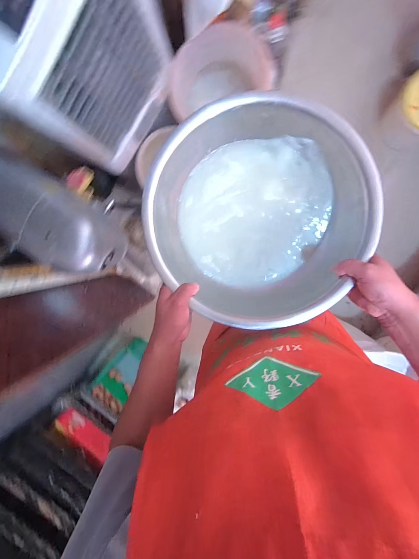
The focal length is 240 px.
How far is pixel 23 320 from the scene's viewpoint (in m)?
0.76

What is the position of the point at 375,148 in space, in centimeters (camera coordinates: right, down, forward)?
(86.0, -67.9, 126.6)

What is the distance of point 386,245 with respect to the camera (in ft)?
4.71

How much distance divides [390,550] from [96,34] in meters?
0.97

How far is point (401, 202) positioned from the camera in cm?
133.4

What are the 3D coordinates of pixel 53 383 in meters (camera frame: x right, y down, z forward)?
(-0.730, 0.487, 1.144)

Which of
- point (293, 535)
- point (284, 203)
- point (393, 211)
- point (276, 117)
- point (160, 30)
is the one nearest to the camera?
point (293, 535)

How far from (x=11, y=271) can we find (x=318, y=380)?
2.853 ft

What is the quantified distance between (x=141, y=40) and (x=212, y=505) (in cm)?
104.6

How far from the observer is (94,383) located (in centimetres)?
143.8

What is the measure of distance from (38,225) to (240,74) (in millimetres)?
921

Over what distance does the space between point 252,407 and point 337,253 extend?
11.47 inches

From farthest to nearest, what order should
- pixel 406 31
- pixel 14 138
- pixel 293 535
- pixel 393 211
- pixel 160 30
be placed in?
pixel 393 211 → pixel 406 31 → pixel 14 138 → pixel 160 30 → pixel 293 535

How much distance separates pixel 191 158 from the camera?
428 millimetres

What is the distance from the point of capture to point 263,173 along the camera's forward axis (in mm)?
450

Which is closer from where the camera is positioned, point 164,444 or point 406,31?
point 164,444

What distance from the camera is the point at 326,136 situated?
0.39 m

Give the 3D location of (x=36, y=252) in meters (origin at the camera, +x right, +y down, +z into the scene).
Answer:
(-0.471, -0.074, 0.664)

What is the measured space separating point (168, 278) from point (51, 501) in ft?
3.46

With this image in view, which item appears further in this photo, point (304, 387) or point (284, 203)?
point (284, 203)

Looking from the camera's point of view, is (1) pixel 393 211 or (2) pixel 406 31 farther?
(1) pixel 393 211

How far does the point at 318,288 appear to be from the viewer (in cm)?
40.2

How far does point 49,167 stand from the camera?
2.867 ft
